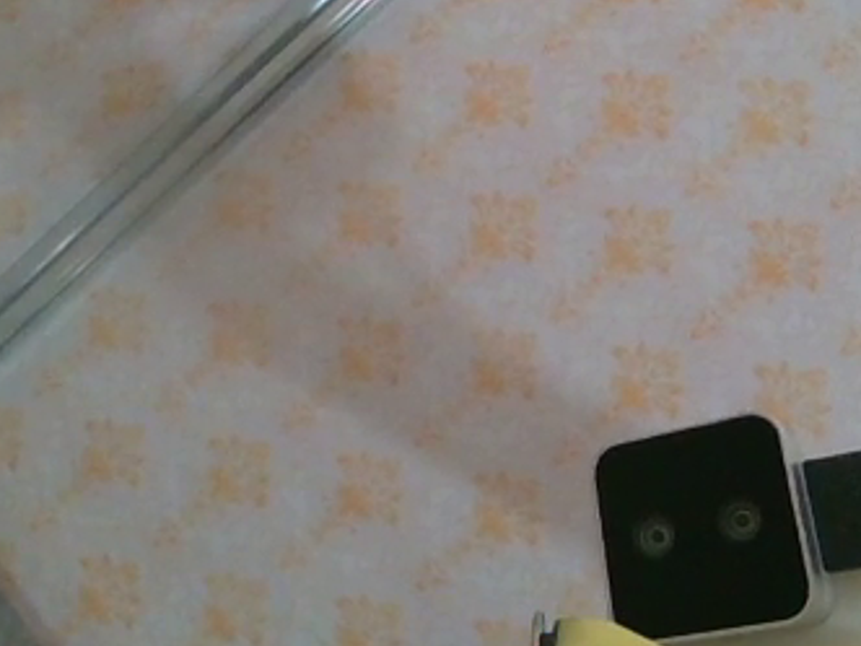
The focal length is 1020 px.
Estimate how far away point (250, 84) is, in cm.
70.8
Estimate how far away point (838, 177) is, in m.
0.661
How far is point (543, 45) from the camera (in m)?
0.704
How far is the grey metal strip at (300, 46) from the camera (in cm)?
67.5
